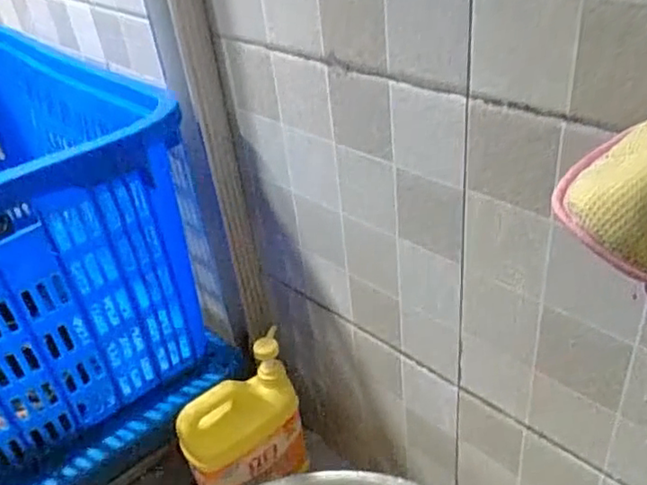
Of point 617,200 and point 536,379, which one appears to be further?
point 536,379

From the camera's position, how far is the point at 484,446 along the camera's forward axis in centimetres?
60.7

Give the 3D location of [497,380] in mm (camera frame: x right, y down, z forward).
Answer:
(161, 128, 549)

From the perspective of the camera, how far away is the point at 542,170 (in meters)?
0.413

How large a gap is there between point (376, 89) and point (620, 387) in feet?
0.998

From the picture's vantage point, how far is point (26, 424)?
67.3 cm

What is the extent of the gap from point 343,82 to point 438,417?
370 mm

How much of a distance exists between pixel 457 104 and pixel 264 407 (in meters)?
0.461

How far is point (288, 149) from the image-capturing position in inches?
25.46

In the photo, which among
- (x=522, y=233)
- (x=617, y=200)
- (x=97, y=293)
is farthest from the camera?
(x=97, y=293)

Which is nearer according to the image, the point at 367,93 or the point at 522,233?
the point at 522,233

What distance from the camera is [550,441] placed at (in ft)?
1.724

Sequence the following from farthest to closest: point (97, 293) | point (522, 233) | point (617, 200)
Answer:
point (97, 293)
point (522, 233)
point (617, 200)

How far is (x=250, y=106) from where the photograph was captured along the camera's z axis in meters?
0.651

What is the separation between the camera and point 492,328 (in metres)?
0.532

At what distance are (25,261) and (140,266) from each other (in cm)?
13.2

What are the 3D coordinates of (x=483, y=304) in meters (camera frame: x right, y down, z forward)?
(0.142, 0.054, 0.527)

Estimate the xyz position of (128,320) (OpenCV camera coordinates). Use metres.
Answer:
(-0.221, 0.088, 0.703)

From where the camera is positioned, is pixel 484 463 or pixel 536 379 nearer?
pixel 536 379

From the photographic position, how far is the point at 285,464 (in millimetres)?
768

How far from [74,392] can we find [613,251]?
60.4 cm

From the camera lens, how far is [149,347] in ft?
2.447

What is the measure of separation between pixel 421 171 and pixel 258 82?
0.224 meters
